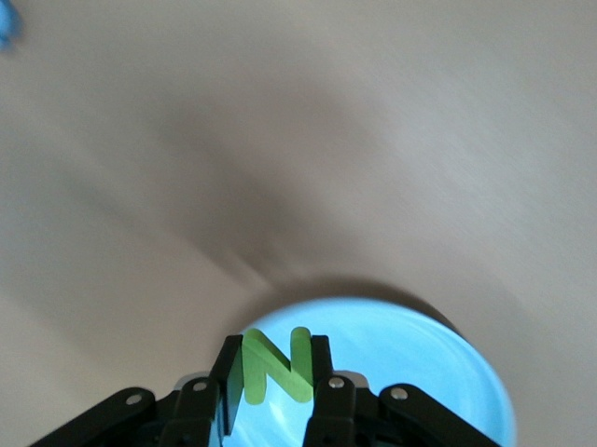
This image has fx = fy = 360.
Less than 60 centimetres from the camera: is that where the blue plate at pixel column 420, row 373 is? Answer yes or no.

yes

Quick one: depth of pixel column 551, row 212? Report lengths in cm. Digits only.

21.0

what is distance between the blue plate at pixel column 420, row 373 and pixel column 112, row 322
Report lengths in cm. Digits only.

22.5

